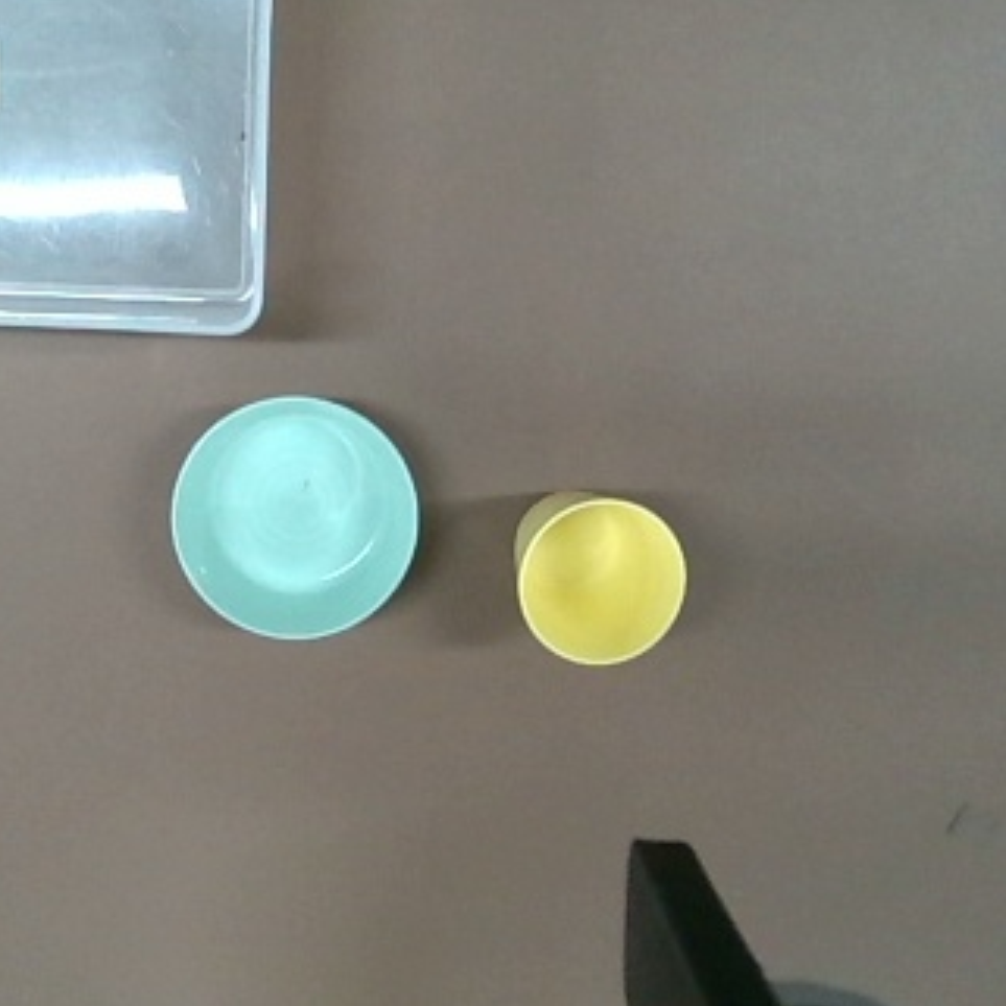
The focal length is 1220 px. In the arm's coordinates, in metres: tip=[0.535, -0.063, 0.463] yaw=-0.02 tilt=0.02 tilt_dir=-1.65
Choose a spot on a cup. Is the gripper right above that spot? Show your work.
Cup: at (603, 575)
Spot straight below the gripper: (333, 481)
Error right in the picture ≈ 0.129 m
Error up in the picture ≈ -0.041 m
Picture right, in the arm's axes = (cos(yaw), sin(yaw)) = (cos(-0.02), sin(-0.02)) = (1.000, -0.020)
Picture up, in the arm's axes = (-sin(yaw), cos(yaw)) = (0.020, 1.000)
Move = error right × picture right + error up × picture up = 0.129 × (1.000, -0.020) + (-0.041) × (0.020, 1.000) = (0.128, -0.044) m
New position = tip + move = (0.535, -0.063) + (0.128, -0.044) = (0.663, -0.107) m
Distance to move = √(0.128² + (-0.044)²) = 0.135 m
Lined up (within 0.02 m)? 0.135 ≥ 0.02, so no
